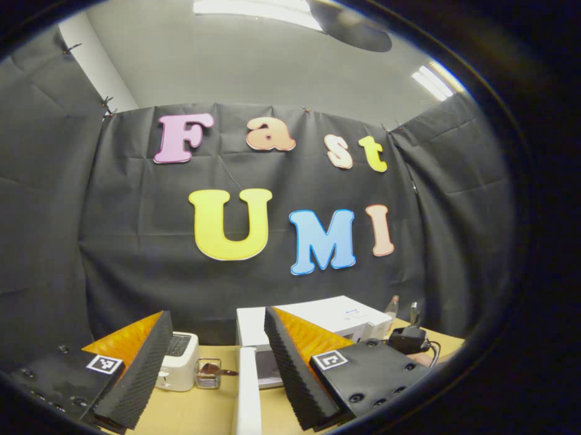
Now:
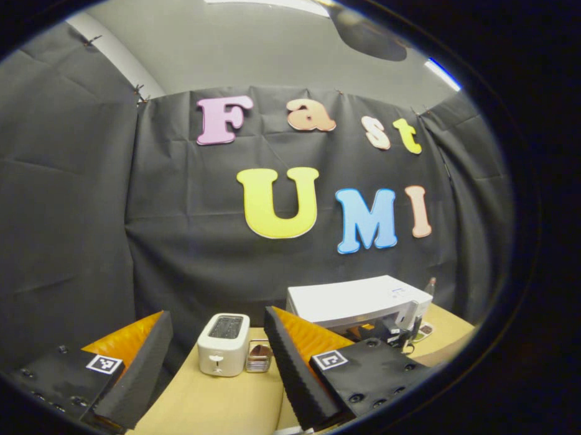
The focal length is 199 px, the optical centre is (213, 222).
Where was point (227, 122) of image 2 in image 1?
[185, 140]
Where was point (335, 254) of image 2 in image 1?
[288, 275]
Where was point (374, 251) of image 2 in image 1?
[330, 272]
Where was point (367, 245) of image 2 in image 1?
[323, 265]
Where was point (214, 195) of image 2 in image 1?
[165, 215]
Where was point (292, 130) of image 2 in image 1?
[250, 150]
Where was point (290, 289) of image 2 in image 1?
[239, 311]
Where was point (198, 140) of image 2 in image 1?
[155, 159]
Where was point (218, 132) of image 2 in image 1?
[175, 150]
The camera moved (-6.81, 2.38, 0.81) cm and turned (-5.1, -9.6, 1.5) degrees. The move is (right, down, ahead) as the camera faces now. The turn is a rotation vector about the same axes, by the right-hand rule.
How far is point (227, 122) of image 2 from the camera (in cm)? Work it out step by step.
Match in image 1: (185, 140)
Lens distortion: too large to triangulate
Depth ≈ 88.4 cm
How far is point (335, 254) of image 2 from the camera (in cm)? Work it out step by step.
Match in image 1: (288, 275)
Lens distortion: too large to triangulate
Depth ≈ 71.7 cm
